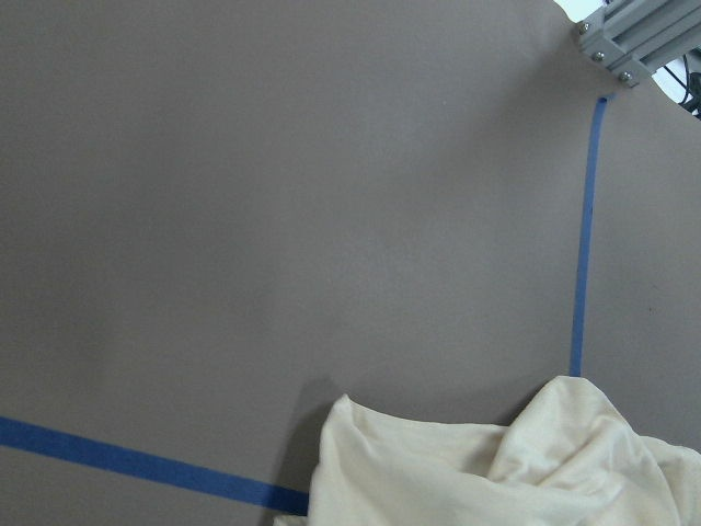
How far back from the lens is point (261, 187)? approx. 270 mm
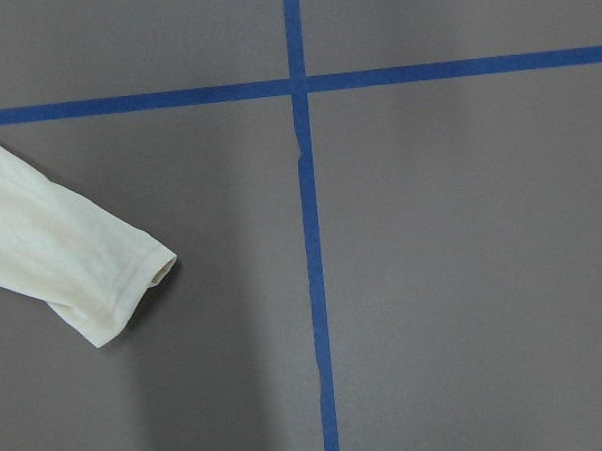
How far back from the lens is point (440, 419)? approx. 342 mm
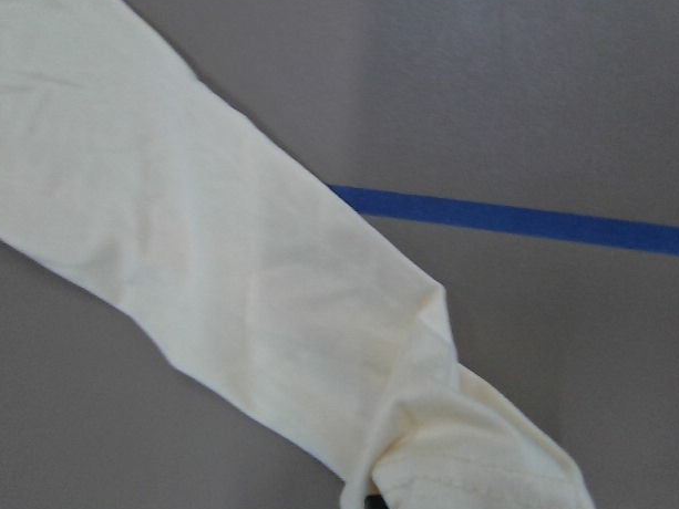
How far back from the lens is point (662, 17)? approx. 179 mm
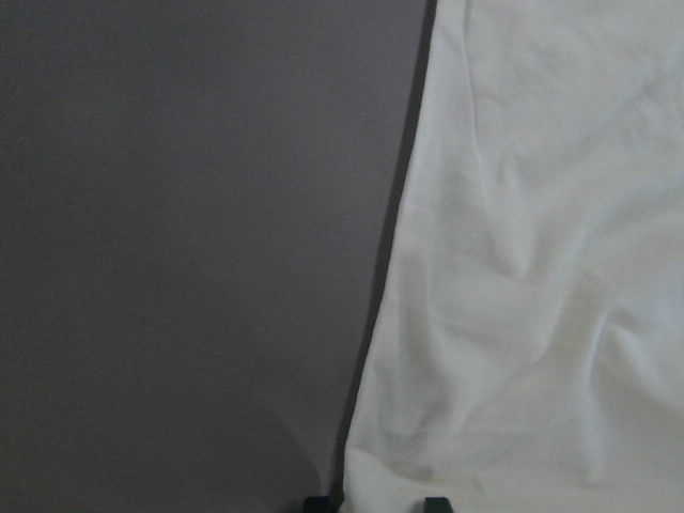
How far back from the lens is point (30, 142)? approx. 148 mm
